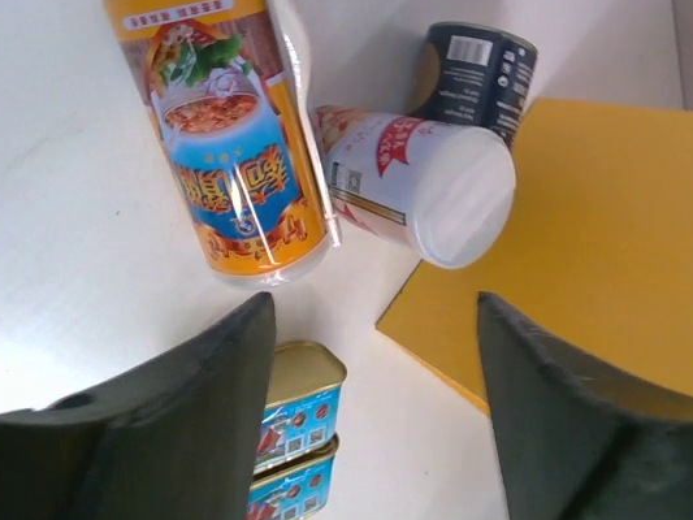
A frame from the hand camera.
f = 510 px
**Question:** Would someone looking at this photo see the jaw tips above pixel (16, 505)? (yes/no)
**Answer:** Yes.

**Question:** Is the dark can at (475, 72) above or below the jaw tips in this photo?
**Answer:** Above.

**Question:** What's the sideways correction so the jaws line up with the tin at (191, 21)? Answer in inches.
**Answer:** 2.7 in to the left.

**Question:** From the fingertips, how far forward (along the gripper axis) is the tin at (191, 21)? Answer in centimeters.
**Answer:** 10.6 cm.

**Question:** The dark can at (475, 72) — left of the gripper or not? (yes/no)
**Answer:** No.

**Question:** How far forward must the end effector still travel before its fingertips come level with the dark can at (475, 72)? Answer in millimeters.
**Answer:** 181 mm.

